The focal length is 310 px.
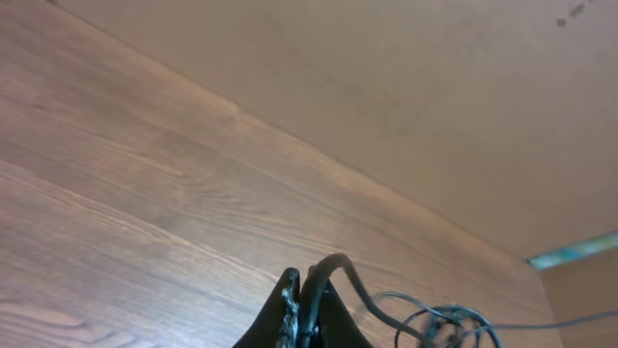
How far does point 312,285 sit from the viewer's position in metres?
0.081

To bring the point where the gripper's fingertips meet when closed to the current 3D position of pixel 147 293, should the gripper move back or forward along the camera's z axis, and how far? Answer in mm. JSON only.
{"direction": "forward", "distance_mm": 377}

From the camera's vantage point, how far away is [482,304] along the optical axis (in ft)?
2.735

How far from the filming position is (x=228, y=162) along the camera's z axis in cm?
67.6

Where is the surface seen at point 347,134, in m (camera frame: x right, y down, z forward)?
(0.094, -0.102, 0.803)

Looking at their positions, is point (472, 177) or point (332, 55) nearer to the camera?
point (332, 55)

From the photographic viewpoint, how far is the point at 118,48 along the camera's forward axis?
69.6 centimetres

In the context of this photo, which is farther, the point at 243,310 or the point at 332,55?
the point at 332,55

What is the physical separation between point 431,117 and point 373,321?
463 millimetres

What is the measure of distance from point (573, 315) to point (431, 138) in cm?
71.7

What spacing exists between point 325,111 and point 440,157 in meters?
0.318

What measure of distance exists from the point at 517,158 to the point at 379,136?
1.109 feet

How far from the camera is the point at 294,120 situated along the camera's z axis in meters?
0.797

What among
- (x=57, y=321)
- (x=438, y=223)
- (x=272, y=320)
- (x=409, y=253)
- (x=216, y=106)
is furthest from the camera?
(x=438, y=223)

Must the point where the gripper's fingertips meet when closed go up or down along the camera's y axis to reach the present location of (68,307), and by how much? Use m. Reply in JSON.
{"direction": "down", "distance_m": 0.145}

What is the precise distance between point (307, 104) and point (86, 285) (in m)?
0.551

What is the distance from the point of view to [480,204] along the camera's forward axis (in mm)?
900

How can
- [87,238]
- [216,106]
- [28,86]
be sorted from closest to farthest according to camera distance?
1. [87,238]
2. [28,86]
3. [216,106]

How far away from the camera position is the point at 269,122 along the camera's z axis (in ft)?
2.655

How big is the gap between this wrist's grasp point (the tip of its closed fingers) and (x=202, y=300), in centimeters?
47.6

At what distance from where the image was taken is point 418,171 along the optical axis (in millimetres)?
852

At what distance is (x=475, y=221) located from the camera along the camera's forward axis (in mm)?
958

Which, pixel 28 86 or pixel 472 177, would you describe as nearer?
pixel 28 86

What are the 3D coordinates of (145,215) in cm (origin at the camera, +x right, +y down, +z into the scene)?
(-28.1, 6.8, 53.2)

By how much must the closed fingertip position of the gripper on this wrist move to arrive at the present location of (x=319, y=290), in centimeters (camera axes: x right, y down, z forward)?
(0.3, -0.5, -1.8)

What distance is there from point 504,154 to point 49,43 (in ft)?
3.363

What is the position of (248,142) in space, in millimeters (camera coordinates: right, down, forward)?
(-144, -76, 737)
